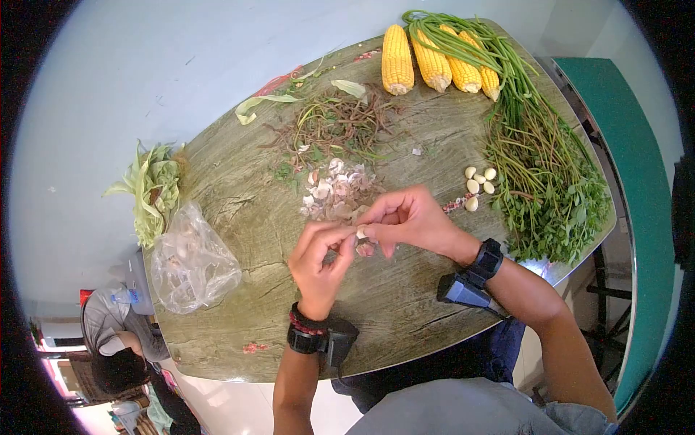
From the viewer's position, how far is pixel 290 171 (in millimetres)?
370

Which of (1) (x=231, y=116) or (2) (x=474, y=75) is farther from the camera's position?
(1) (x=231, y=116)

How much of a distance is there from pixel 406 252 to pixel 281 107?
0.357m

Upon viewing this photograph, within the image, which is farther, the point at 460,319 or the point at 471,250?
the point at 460,319

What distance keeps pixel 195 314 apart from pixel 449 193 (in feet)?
1.891

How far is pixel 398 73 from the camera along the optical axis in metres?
0.298

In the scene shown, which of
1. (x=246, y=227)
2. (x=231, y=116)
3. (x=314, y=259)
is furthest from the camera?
(x=231, y=116)

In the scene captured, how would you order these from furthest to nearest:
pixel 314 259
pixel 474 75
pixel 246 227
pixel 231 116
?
1. pixel 231 116
2. pixel 246 227
3. pixel 474 75
4. pixel 314 259

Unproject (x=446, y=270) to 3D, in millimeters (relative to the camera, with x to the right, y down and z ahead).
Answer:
(138, 82, 290)

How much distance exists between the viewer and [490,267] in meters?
0.228

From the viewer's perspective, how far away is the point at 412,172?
12.69 inches

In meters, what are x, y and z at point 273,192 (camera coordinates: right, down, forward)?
(-0.133, -0.036, 0.375)

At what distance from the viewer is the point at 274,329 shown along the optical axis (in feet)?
1.098

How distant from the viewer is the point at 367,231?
10.06 inches

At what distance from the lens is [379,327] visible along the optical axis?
0.985 feet

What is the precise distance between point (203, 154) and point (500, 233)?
0.624 meters

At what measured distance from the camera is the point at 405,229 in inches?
9.72

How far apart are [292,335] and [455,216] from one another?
28.6 cm

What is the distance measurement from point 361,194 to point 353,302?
0.162 meters

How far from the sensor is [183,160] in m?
0.447

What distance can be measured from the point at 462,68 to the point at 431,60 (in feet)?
0.181

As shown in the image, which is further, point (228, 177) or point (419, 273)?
point (228, 177)

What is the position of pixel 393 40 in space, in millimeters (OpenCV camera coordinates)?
(80, -311, 311)
